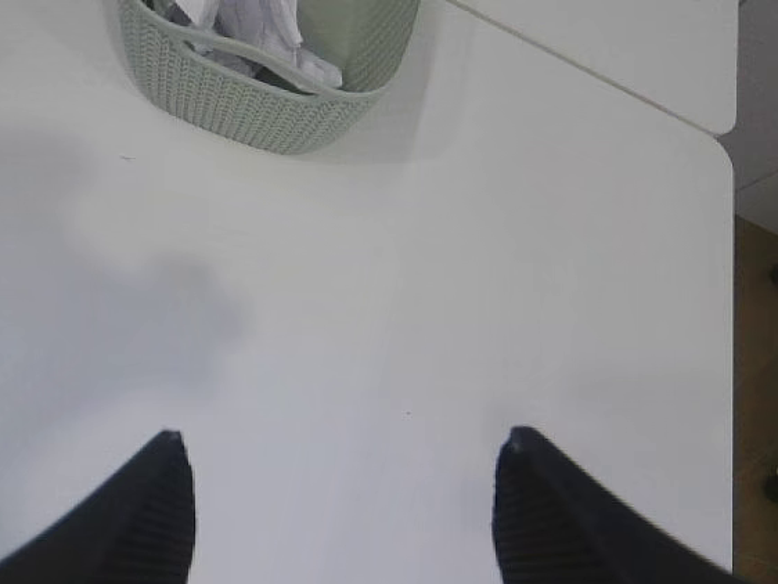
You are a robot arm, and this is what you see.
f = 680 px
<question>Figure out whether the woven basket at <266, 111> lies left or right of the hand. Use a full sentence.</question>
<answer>In this image, the woven basket at <266, 111> sits on the gripper's left.</answer>
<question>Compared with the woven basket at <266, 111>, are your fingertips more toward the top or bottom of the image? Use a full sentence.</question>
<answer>The fingertips are closer to the bottom edge than the woven basket at <266, 111>.</answer>
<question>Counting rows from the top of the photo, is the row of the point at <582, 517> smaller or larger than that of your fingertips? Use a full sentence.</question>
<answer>The row number is larger for the point at <582, 517>.</answer>
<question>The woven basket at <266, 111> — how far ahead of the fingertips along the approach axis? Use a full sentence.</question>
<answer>Projected onto the approach axis, the distance from the fingertips to the woven basket at <266, 111> comes to 277 mm.</answer>
